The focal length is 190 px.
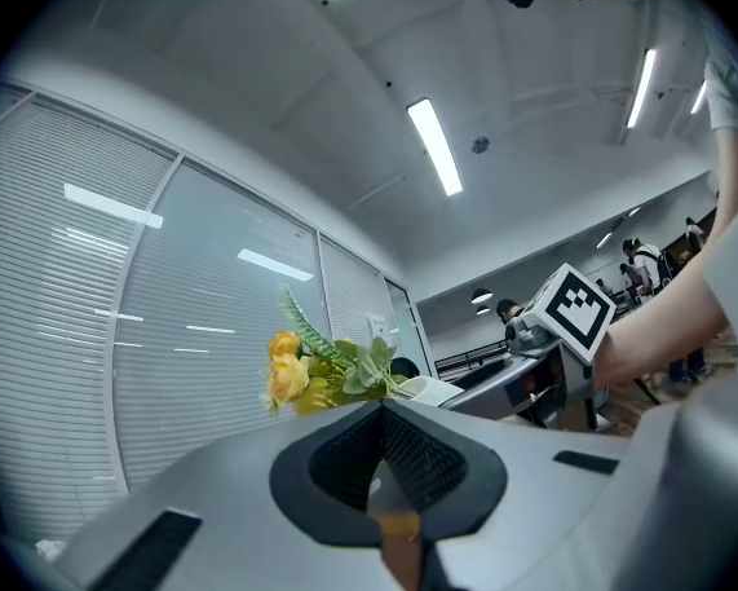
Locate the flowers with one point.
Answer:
(306, 370)

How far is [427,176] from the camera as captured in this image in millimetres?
2598

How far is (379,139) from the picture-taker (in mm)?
2006

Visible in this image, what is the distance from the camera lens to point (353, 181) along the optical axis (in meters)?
2.489

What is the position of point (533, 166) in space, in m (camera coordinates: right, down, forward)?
(2.902, -2.339, 2.453)

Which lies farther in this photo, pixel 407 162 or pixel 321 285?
pixel 407 162

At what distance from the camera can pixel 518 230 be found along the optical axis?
2.564m

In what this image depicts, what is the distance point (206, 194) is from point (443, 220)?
3.405 metres

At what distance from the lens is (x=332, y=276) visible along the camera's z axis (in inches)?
60.19

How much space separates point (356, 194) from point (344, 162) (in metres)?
0.548

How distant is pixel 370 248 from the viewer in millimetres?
2486

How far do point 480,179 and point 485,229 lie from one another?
0.877 metres

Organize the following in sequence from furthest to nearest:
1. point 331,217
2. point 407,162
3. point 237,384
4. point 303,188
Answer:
point 407,162
point 331,217
point 303,188
point 237,384

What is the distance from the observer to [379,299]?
2.119 meters

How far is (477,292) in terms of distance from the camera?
13.481 ft

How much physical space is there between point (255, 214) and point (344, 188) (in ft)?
5.981

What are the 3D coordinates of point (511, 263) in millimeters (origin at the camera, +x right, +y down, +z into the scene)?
(2190, -511, 2579)
